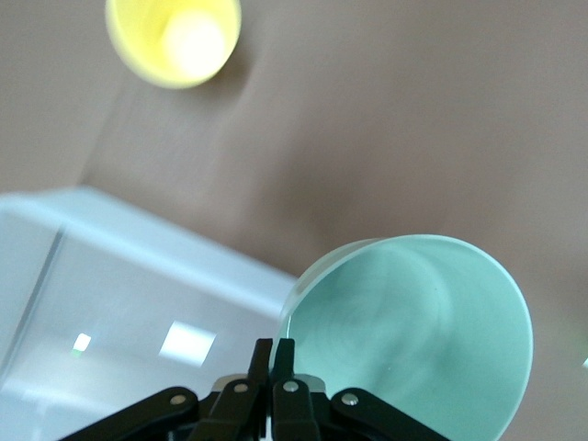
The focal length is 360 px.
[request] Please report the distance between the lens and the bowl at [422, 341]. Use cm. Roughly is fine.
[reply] 21 cm
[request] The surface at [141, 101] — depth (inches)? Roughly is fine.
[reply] 12 in
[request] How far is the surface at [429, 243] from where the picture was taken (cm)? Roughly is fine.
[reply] 17 cm
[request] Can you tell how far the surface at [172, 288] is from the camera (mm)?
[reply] 348 mm
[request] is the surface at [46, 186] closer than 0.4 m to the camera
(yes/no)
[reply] yes
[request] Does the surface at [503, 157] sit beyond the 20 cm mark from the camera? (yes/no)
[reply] yes
